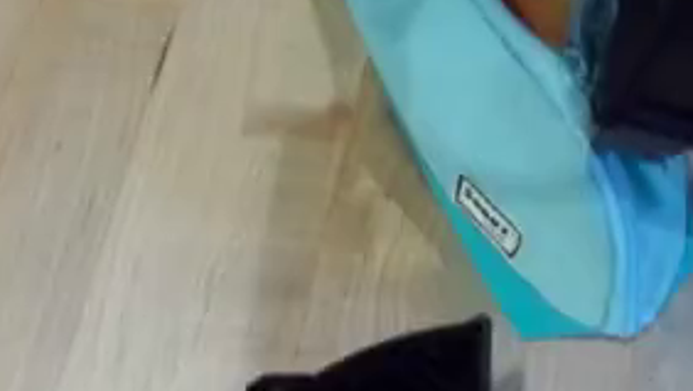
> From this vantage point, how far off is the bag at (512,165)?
It's 300 mm away.
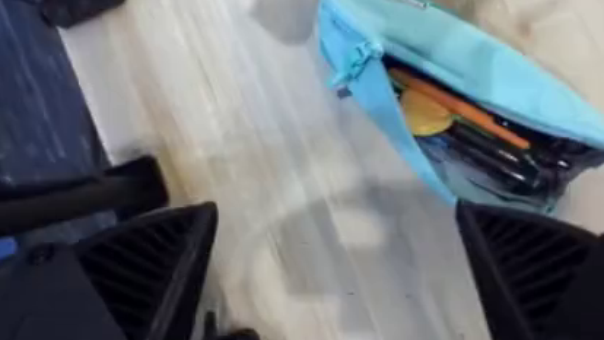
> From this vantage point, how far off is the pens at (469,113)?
It's 375 mm away.
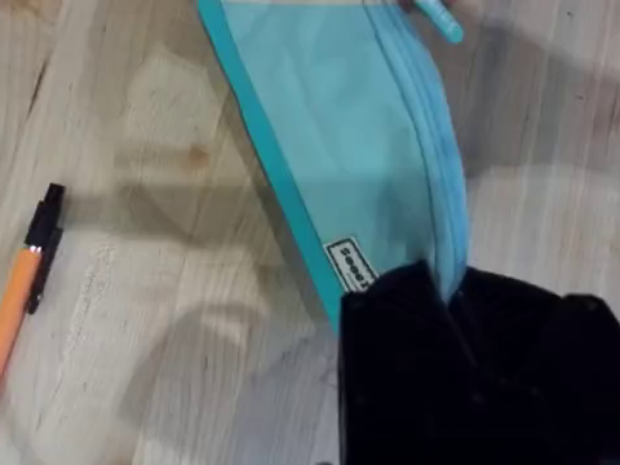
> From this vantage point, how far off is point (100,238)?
It's 247 mm away.
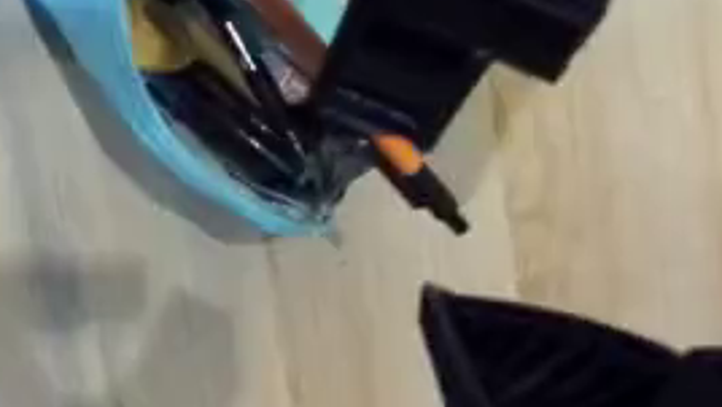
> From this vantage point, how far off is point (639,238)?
It's 580 mm away.
